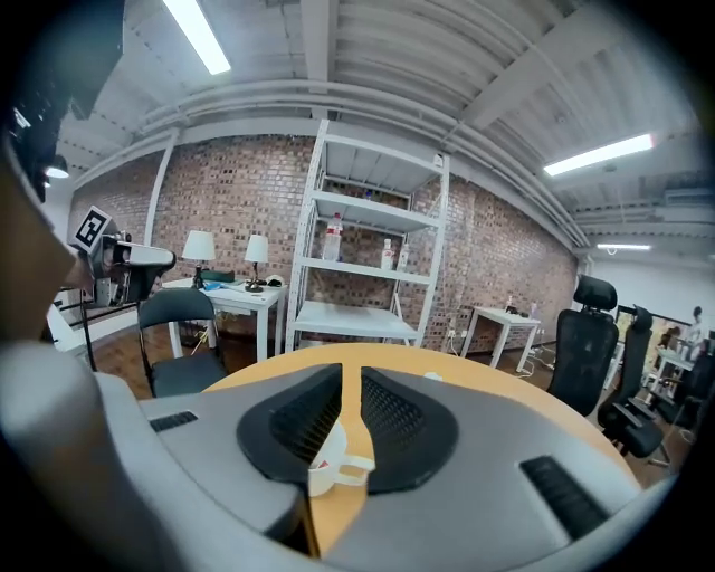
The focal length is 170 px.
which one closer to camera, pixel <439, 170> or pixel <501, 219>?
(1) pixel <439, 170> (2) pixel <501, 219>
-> (1)
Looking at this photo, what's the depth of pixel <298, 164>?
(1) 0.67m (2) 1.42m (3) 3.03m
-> (2)
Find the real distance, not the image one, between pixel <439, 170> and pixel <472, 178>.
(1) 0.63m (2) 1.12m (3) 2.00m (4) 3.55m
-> (2)
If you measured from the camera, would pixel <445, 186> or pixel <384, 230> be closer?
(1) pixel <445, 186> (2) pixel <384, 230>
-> (1)
